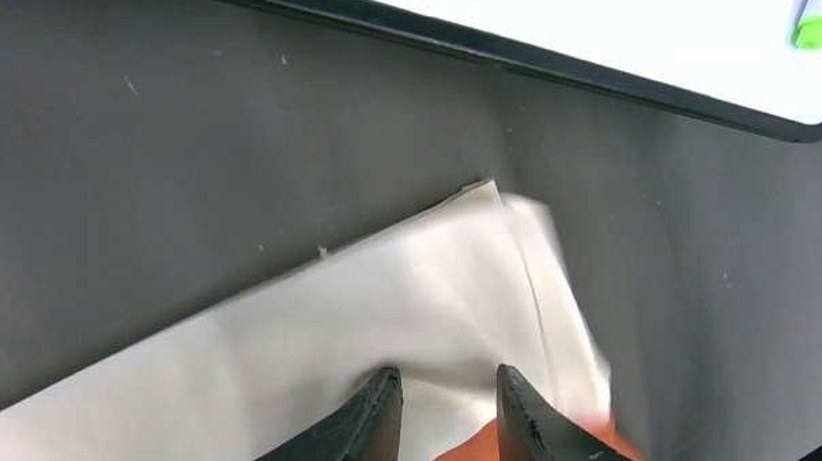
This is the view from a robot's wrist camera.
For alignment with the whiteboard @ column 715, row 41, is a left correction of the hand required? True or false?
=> False
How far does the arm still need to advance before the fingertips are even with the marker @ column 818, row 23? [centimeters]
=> 7.9 cm more.
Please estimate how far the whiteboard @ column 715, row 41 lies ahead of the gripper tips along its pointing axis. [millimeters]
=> 62 mm along the approach axis.
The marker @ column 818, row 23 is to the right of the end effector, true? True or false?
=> True
